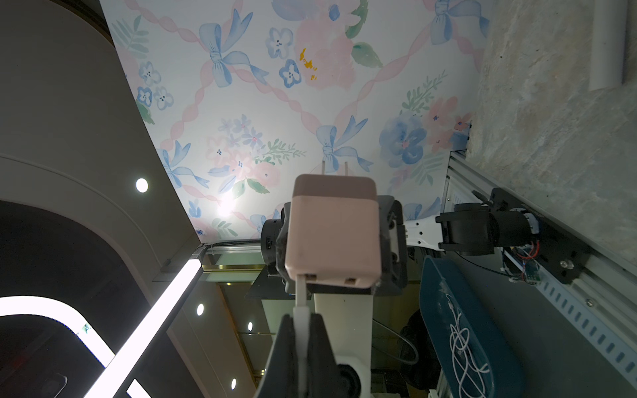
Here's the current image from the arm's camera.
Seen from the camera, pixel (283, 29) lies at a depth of 57.3 centimeters.
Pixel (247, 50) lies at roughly 59.7 centimeters from the camera.
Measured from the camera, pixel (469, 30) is 53.9 centimeters away.
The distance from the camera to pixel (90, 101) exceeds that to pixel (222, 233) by 57.2 centimeters.
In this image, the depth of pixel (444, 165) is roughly 68.2 centimeters.
